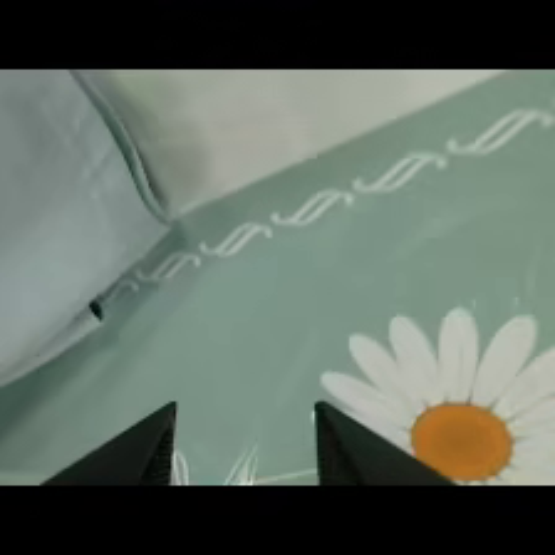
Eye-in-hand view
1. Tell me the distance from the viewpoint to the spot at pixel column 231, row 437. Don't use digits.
Twenty-seven centimetres
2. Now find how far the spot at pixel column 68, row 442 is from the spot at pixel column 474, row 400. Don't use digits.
Twenty-one centimetres
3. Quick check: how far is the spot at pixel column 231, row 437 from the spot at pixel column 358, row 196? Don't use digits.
Thirteen centimetres
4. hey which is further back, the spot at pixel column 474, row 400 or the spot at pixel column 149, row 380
The spot at pixel column 149, row 380
